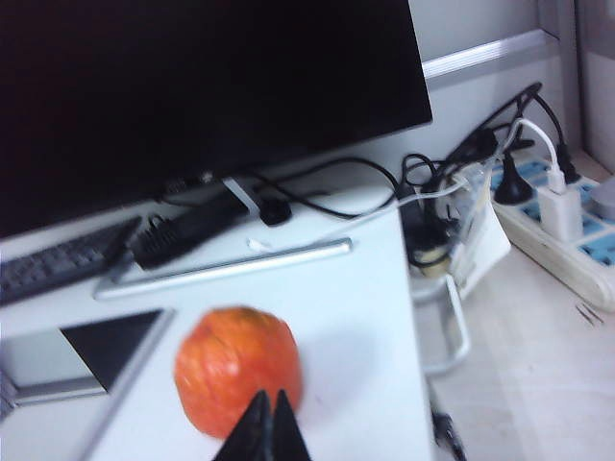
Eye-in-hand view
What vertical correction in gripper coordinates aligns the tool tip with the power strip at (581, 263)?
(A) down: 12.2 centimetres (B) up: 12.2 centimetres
A
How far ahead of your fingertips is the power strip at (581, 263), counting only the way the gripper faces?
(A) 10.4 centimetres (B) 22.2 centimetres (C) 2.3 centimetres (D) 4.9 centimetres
B
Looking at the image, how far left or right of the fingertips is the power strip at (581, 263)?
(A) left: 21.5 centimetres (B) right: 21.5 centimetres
B
